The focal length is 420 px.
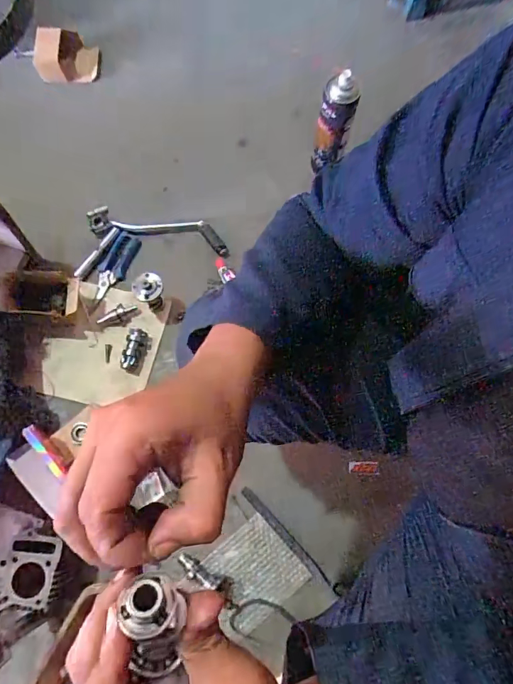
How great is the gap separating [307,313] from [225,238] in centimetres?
56.9

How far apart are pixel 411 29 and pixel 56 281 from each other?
109.2cm

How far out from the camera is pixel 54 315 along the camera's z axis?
2.480 feet

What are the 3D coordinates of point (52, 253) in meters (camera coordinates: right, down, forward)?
(-0.407, -0.176, 0.846)

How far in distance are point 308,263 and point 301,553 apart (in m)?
0.533

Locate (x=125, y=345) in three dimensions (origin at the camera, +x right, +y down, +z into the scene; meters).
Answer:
(-0.249, 0.006, 0.805)

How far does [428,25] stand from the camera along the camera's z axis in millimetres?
1119

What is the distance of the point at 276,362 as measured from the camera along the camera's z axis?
41.4 cm

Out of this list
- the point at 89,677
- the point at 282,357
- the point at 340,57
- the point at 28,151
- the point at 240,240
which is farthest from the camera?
the point at 28,151

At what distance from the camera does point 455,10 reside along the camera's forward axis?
1.135 meters

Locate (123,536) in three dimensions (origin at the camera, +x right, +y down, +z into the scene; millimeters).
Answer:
(-62, 90, 194)

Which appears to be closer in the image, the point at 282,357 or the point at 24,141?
the point at 282,357

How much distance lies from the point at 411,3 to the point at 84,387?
3.864 feet

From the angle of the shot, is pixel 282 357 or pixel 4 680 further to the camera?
pixel 4 680

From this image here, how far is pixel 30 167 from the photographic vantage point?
1.189 m

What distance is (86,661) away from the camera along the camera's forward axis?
19.9 centimetres

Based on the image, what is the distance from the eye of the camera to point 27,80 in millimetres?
1004

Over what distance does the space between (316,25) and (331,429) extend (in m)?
0.832

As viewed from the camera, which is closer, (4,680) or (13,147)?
(4,680)

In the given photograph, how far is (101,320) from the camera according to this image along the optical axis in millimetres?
806

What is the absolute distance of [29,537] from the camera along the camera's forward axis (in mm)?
629

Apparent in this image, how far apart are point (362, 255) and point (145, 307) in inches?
21.21

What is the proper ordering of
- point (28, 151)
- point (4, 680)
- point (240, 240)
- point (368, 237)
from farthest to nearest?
point (28, 151), point (240, 240), point (4, 680), point (368, 237)
